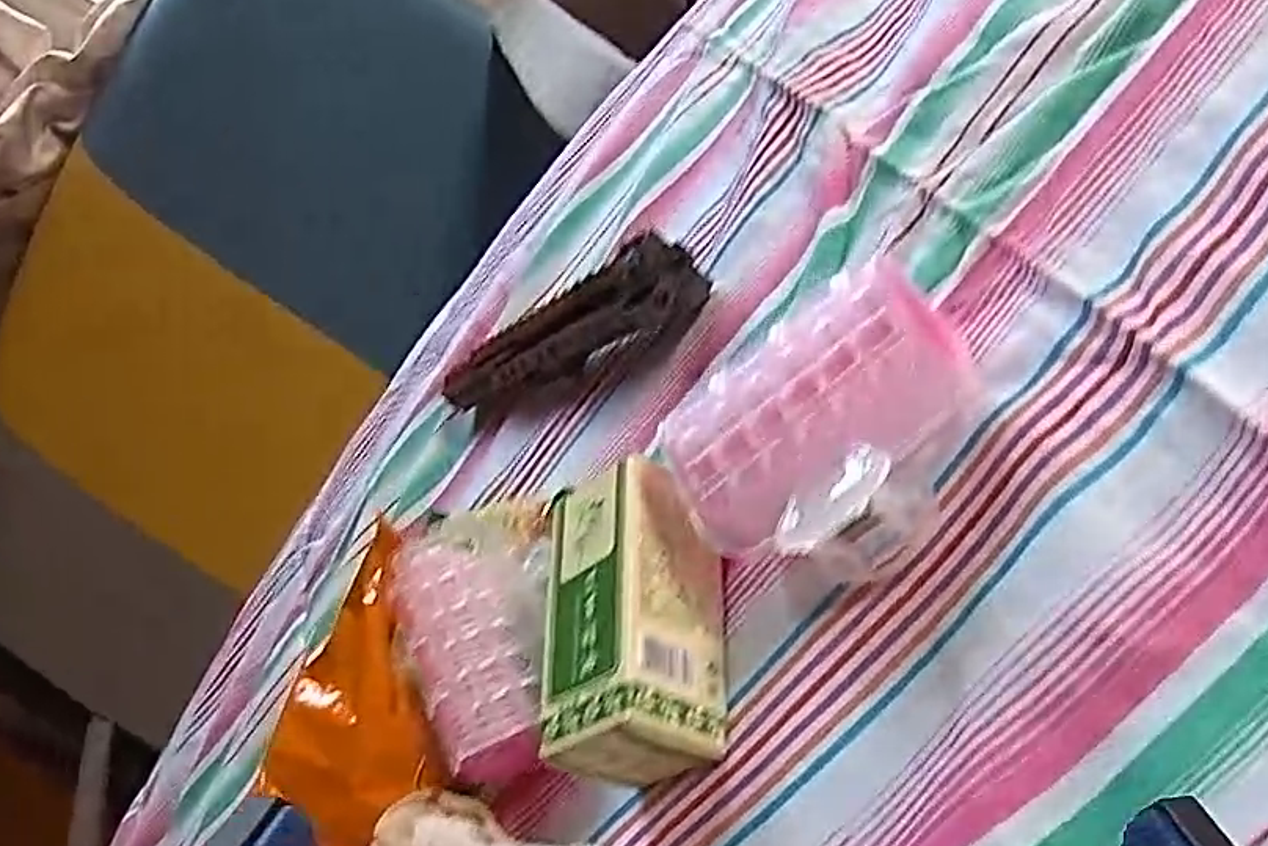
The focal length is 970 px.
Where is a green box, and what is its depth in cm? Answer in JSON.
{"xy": [637, 660], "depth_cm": 19.8}
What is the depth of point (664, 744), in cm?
19.8
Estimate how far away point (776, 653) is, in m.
0.208
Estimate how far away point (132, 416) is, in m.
1.006
